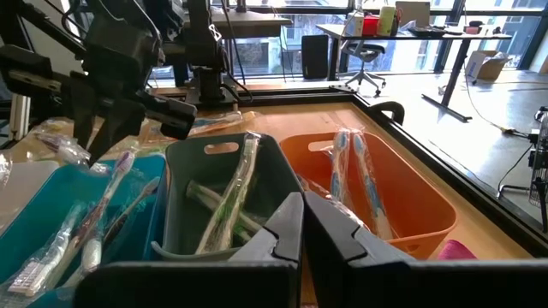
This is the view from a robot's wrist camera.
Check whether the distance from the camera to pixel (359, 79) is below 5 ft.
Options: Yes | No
No
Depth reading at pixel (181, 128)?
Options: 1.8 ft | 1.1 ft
1.1 ft
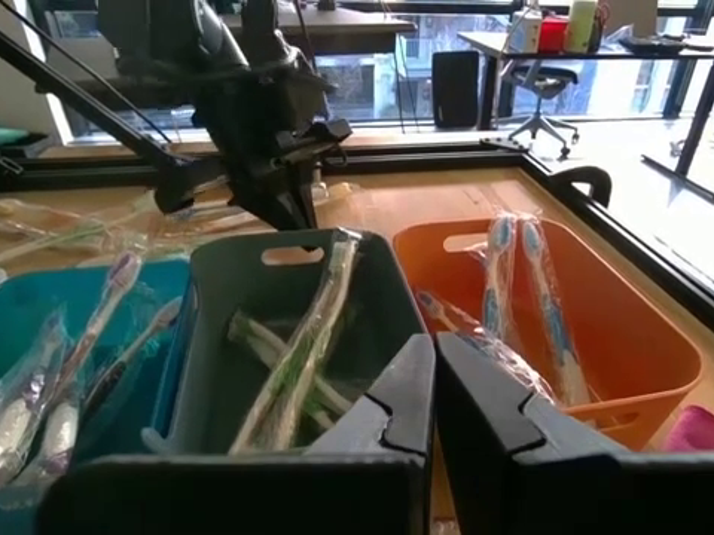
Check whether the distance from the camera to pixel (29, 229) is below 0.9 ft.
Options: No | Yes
No
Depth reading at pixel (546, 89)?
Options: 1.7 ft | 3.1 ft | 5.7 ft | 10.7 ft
10.7 ft
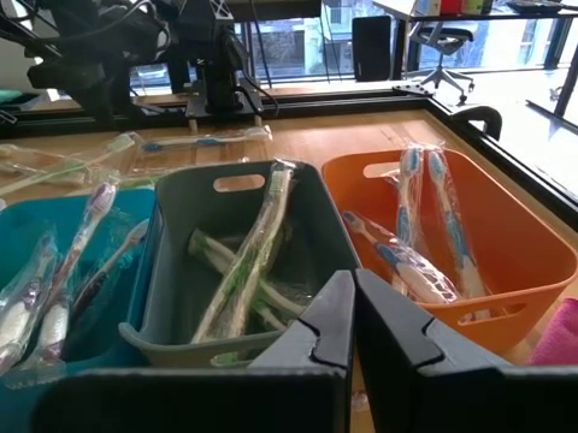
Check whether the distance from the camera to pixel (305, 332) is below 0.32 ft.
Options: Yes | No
Yes
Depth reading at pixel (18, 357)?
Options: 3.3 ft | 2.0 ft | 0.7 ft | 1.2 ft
0.7 ft
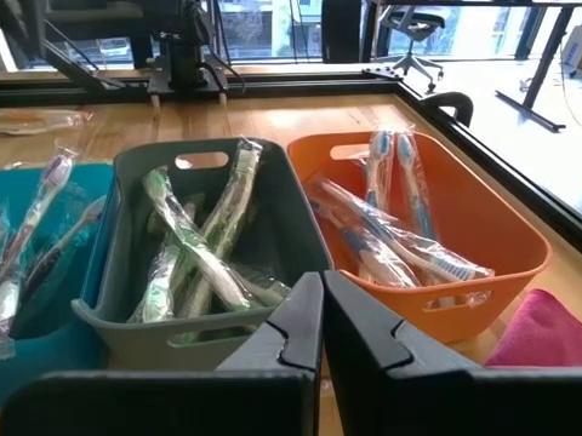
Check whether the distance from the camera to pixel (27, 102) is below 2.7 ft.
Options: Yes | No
Yes
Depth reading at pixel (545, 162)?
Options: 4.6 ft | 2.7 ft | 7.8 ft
7.8 ft
